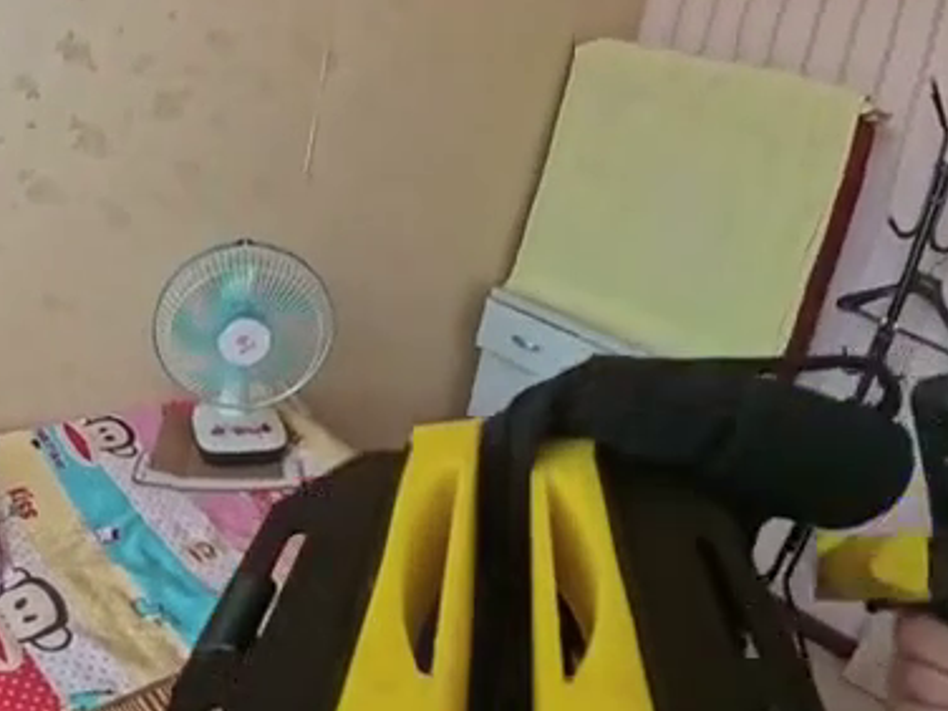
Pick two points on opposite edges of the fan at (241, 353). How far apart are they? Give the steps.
Actual span: about 32.0 cm
Endpoints: (155, 318), (309, 382)
Span in pixels = sqrt((309 - 155)^2 + (382 - 318)^2) = 167 px
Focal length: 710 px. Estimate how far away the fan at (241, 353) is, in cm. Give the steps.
Distance from the camera = focal length * actual span / span in pixels = 710 * 32.0 / 167 = 136.0 cm
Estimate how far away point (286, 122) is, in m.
1.432
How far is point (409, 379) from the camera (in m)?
2.106
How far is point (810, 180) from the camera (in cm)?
167.8
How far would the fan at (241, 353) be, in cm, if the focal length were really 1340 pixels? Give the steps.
Distance from the camera = focal length * actual span / span in pixels = 1340 * 32.0 / 167 = 256.8 cm
